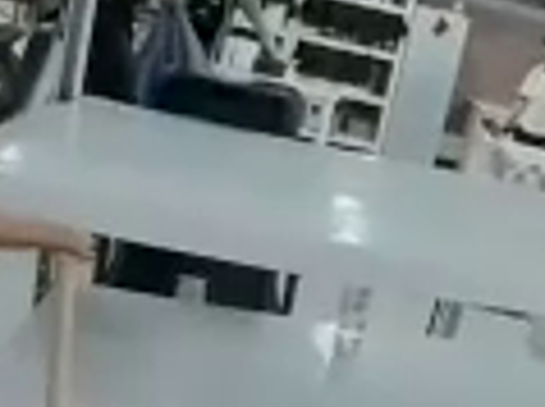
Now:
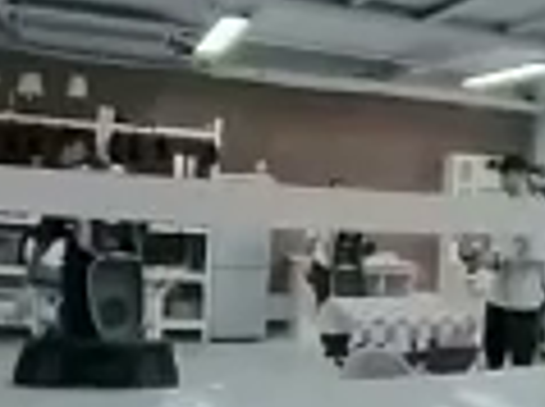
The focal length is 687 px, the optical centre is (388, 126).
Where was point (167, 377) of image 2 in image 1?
[281, 133]
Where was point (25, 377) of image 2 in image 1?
[153, 107]
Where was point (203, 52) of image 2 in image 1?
out of view
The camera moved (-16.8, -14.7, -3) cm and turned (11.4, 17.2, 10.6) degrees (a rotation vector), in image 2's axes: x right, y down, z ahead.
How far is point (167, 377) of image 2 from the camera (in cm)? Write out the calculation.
In image 1: (281, 133)
Lens distortion: too large to triangulate
Depth by eye ≈ 137.0 cm
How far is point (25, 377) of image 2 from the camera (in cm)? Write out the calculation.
In image 1: (153, 107)
Lens distortion: too large to triangulate
Depth by eye ≈ 126.6 cm
